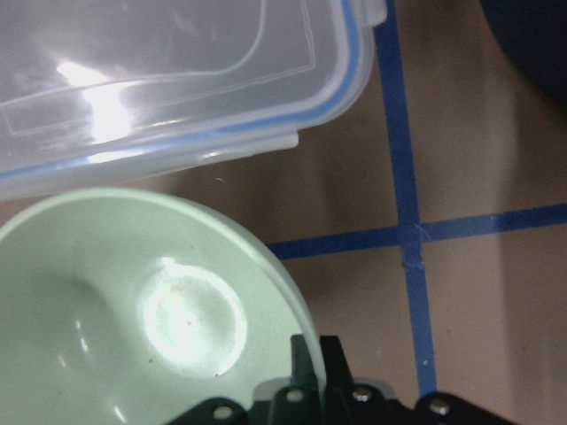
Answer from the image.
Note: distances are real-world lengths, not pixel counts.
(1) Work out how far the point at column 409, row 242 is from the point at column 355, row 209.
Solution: 0.032 m
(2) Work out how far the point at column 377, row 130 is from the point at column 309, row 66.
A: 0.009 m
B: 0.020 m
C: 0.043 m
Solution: C: 0.043 m
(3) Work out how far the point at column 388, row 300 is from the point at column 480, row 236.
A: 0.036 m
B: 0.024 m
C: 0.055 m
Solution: C: 0.055 m
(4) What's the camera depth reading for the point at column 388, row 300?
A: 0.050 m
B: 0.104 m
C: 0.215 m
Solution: C: 0.215 m
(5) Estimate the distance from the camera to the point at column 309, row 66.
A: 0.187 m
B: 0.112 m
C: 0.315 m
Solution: A: 0.187 m
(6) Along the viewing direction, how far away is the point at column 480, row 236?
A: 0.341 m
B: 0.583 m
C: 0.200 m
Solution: C: 0.200 m
